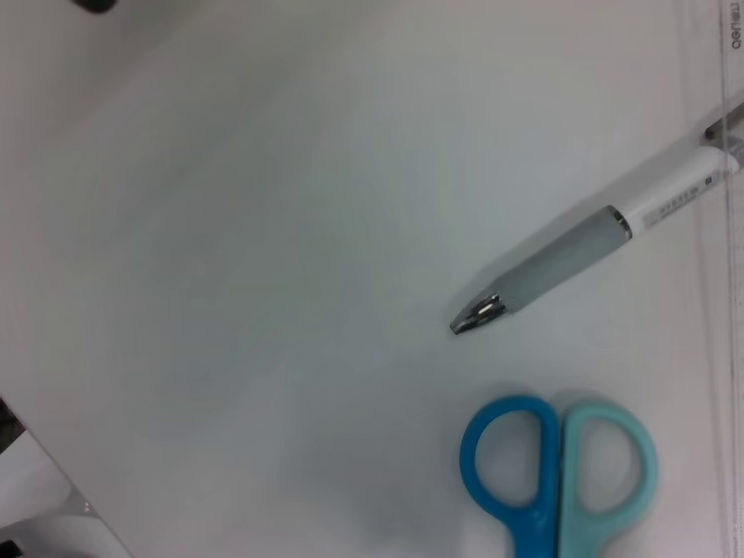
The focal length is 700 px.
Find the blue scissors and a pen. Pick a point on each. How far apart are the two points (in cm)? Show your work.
Blue scissors: at (533, 523), depth ≈ 19.3 cm
Pen: at (616, 223), depth ≈ 19.3 cm
Offset across the image ≈ 8.5 cm
Depth offset = 19.3 − 19.3 = 0.0 cm
Distance = √(offset across the image² + depth offset²) = √(8.5² + 0.0²) = 8.5 cm
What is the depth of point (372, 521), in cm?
20.3
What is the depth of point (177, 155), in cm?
22.0
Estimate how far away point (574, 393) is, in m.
0.200
